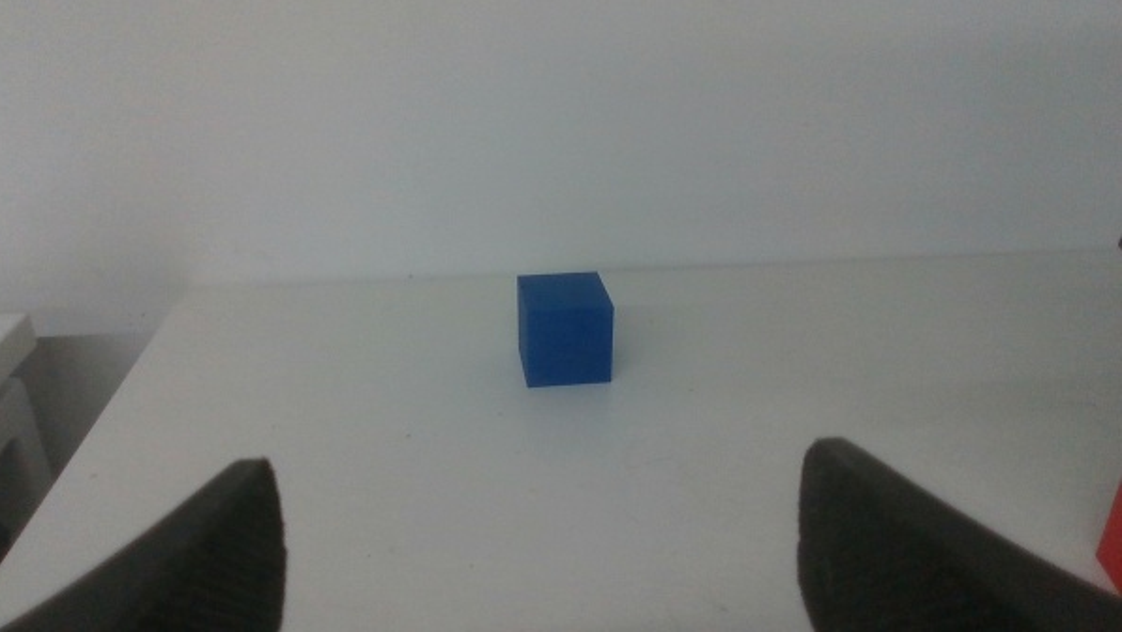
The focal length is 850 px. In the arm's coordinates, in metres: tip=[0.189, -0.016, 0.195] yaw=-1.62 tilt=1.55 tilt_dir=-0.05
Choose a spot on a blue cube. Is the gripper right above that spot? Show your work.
Blue cube: at (564, 305)
Spot straight below the gripper: below the image
Error right in the image ≈ 0.020 m
Error up in the image ≈ 0.348 m
Image right, in the arm's axes = (cos(yaw), sin(yaw)) = (cos(-1.62), sin(-1.62)) = (-0.049, -0.999)
Image up, in the arm's axes = (-sin(yaw), cos(yaw)) = (0.999, -0.049)
Move = error right × image right + error up × image up = 0.020 × (-0.049, -0.999) + 0.348 × (0.999, -0.049) = (0.347, -0.037) m
Target = tip + move = (0.189, -0.016) + (0.347, -0.037) = (0.536, -0.053) m
Distance to move = √(0.347² + (-0.037)²) = 0.349 m
Lined up (within 0.02 m)? 0.349 ≥ 0.02, so no
